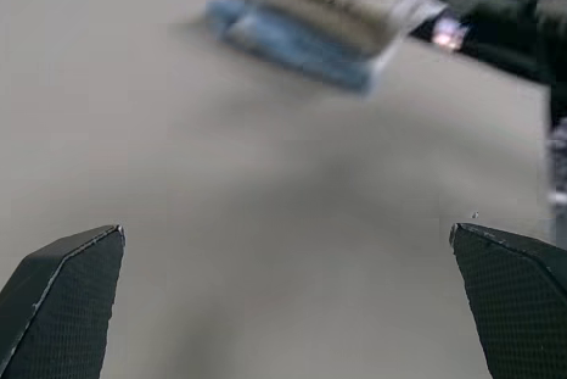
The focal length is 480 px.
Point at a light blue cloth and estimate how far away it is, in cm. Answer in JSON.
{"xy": [259, 31], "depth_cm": 41.5}
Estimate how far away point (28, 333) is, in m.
0.062
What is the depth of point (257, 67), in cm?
39.8
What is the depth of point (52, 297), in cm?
6.8
